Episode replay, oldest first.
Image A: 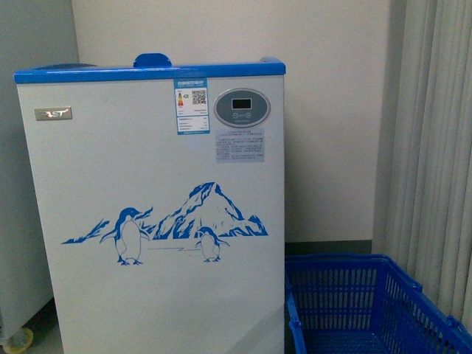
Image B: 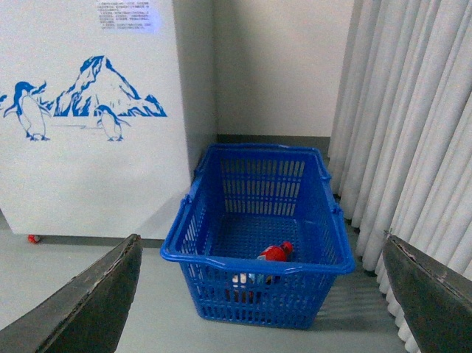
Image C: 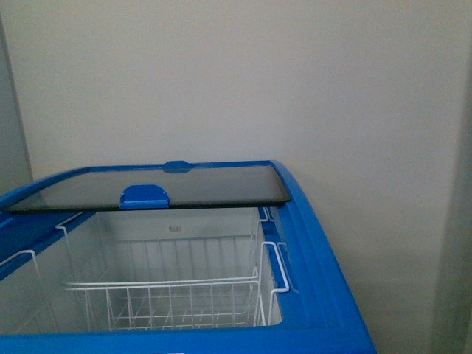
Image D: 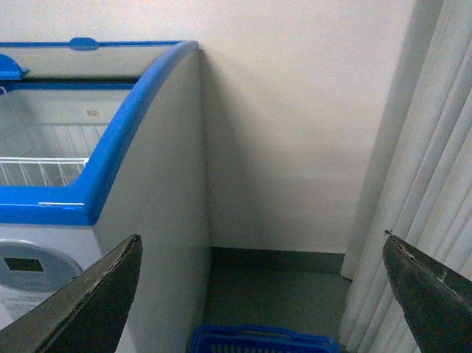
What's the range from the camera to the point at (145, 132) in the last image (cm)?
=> 37.9
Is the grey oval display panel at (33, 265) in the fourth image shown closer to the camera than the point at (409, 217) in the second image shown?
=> yes
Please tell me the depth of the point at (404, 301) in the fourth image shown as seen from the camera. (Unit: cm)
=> 8.9
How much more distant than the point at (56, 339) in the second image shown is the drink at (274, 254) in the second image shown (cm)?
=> 67.7
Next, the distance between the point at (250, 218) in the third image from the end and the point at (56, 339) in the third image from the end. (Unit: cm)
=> 90.4
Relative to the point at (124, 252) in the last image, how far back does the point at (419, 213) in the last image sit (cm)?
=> 47.3
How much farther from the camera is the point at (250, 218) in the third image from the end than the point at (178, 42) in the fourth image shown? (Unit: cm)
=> 28.3
